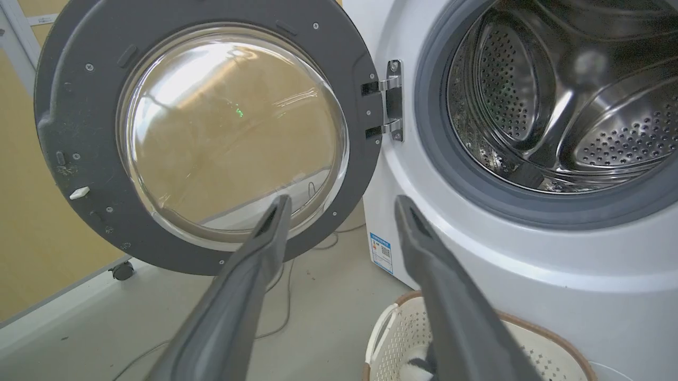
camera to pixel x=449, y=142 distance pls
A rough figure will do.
46 cm
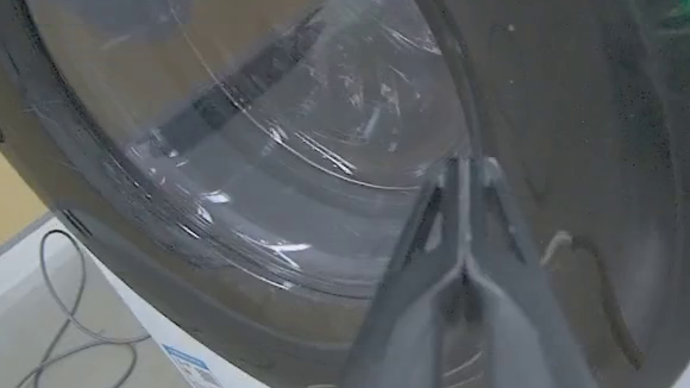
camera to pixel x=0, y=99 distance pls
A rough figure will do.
42 cm
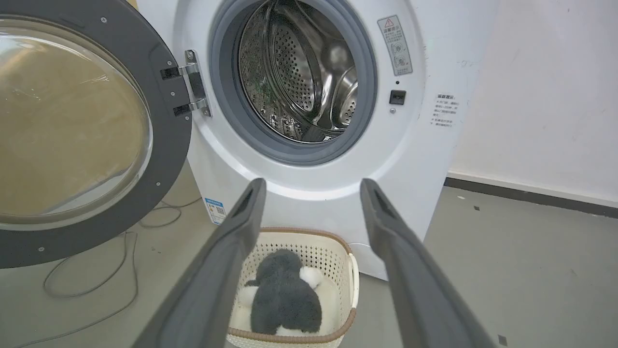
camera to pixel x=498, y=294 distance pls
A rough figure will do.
57 cm
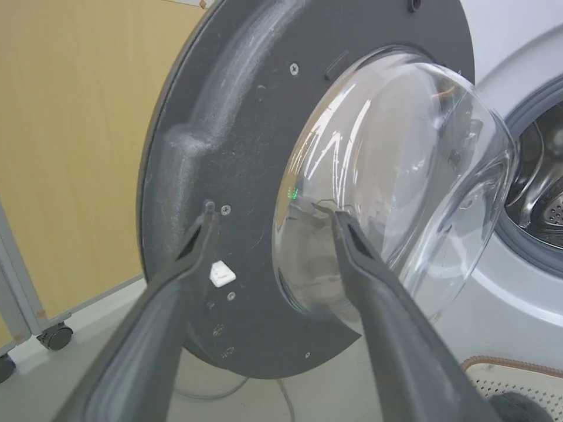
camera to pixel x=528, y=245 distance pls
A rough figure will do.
47 cm
